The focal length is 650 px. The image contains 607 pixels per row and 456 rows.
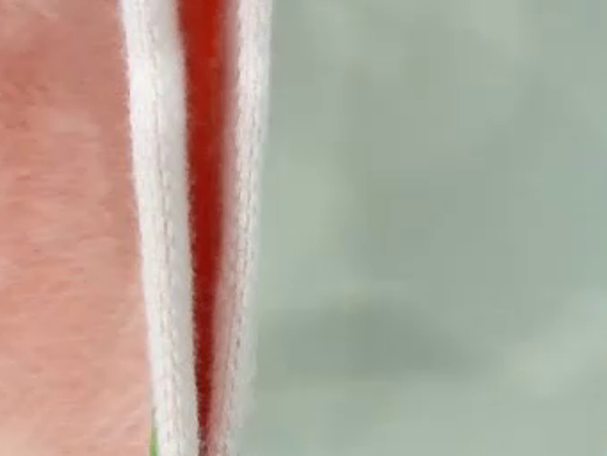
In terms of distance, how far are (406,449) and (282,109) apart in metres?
0.31

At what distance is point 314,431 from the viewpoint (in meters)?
0.54

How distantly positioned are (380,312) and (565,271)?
159 mm

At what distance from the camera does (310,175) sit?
493 millimetres

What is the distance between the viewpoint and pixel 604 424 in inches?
20.96

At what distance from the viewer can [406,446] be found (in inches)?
21.28

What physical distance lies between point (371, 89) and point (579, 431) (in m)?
0.35

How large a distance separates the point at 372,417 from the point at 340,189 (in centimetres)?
19.7

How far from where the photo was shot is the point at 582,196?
49.1cm

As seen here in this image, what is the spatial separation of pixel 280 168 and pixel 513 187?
184mm

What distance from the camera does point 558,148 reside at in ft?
1.59

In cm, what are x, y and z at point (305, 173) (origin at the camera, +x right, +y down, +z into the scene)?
(0.2, -4.1, 49.3)

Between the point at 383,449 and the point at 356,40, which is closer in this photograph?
the point at 356,40

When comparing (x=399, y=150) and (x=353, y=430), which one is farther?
(x=353, y=430)

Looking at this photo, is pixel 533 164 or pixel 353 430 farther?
pixel 353 430

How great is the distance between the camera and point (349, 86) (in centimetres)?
47.9

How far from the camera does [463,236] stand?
19.69 inches

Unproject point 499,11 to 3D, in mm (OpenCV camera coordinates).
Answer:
(154, -165, 463)

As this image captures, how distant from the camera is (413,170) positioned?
1.610 ft

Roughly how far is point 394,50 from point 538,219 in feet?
0.57

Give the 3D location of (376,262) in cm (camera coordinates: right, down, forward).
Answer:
(5.8, 2.7, 50.6)
